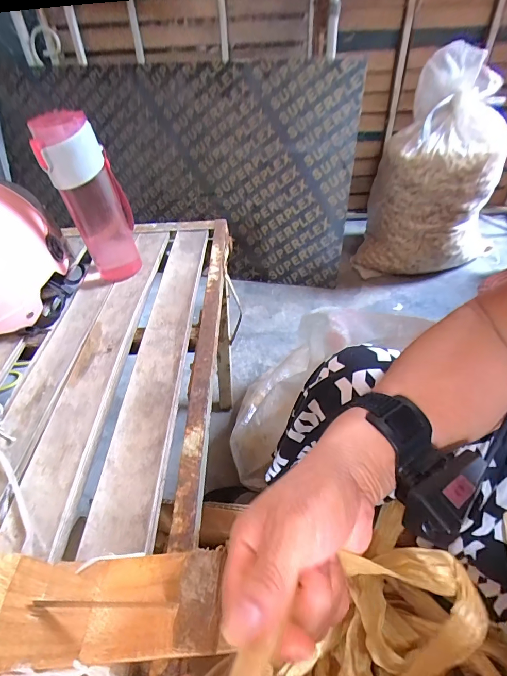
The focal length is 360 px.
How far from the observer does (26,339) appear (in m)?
0.49

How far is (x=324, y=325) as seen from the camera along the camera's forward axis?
0.76 meters

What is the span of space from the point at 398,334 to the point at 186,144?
3.075 feet

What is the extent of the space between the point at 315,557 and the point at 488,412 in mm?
183

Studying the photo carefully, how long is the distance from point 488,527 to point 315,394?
182 millimetres

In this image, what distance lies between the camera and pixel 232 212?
1.23 meters

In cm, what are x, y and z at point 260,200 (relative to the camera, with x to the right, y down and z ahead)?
(2.5, -45.0, 119.0)

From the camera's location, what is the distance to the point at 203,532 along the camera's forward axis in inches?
18.97

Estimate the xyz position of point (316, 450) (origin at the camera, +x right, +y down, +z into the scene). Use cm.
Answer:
(4.1, 7.4, 23.8)

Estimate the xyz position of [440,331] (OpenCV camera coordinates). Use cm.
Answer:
(15.7, -0.5, 30.6)

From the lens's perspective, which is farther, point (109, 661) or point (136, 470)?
point (136, 470)

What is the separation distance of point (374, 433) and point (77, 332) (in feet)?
1.34

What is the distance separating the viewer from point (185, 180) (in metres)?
1.22

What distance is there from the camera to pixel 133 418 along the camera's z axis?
38.5 cm

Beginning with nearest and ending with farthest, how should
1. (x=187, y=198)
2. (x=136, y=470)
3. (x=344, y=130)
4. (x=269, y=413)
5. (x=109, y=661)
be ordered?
(x=109, y=661)
(x=136, y=470)
(x=269, y=413)
(x=344, y=130)
(x=187, y=198)

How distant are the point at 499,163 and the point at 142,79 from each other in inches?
43.83

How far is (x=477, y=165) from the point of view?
1081mm

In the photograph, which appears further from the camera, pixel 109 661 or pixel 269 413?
pixel 269 413

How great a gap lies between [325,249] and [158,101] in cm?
69.0

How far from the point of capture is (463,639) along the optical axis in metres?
0.23

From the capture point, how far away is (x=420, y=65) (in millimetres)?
1455

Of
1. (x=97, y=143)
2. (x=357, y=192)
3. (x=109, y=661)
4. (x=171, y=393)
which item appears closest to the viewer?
(x=109, y=661)

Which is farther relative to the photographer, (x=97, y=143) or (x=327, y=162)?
(x=327, y=162)
